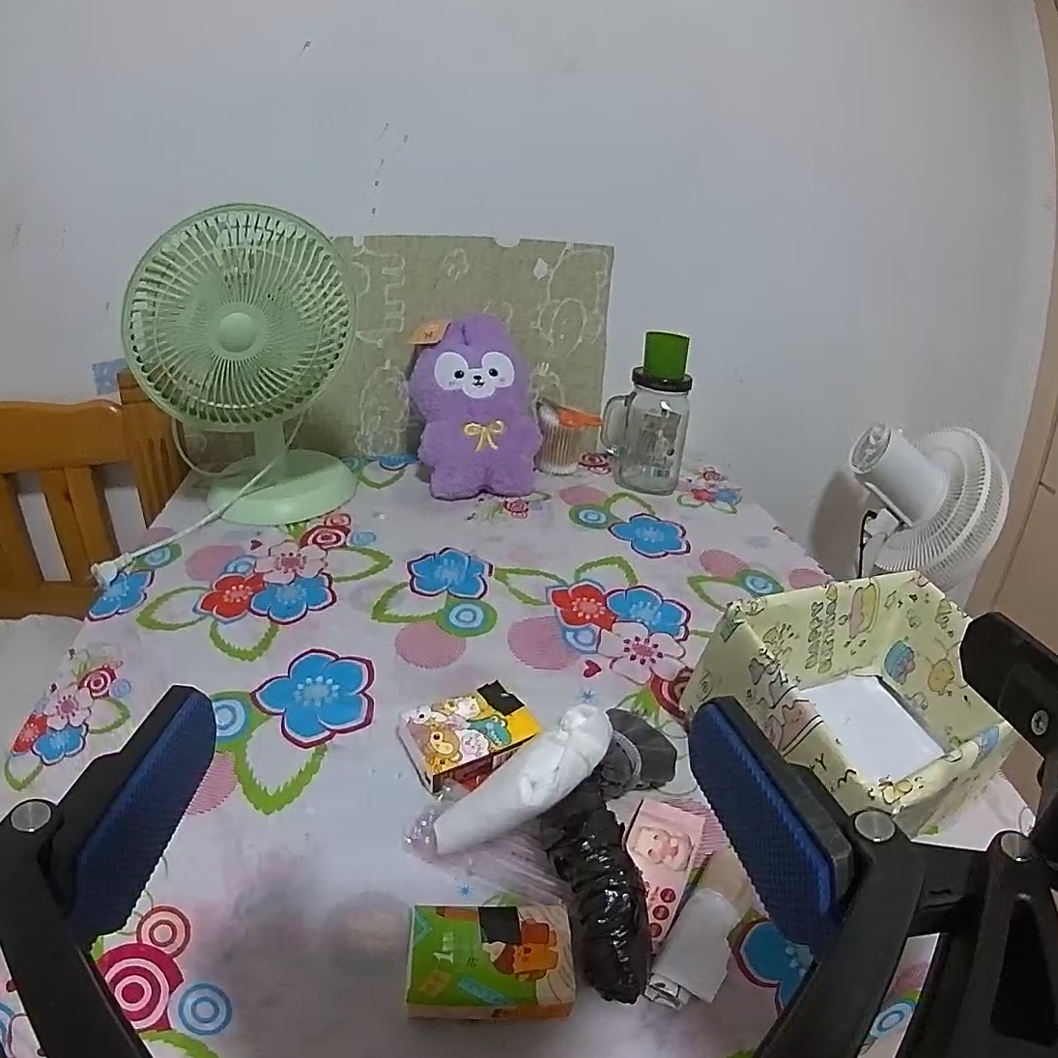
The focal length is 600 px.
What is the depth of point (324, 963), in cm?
22.0
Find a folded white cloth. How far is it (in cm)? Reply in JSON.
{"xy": [693, 952], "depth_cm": 20.7}
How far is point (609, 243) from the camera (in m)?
0.675
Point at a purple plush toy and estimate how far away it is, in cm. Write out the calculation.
Position in the image: (476, 410)
Endpoints: (420, 417), (531, 400)
Apparent span = sqrt((531 - 420)^2 + (417 - 400)^2) = 112 px
Physical span ≈ 12.8 cm
Depth = focal length * physical span / apparent span = 600 * 12.8 / 112 = 68.6 cm
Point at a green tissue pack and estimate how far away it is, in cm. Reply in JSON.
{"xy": [492, 959], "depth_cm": 20.4}
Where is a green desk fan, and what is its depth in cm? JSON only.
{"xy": [241, 353], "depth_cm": 47.7}
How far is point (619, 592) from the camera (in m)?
0.500
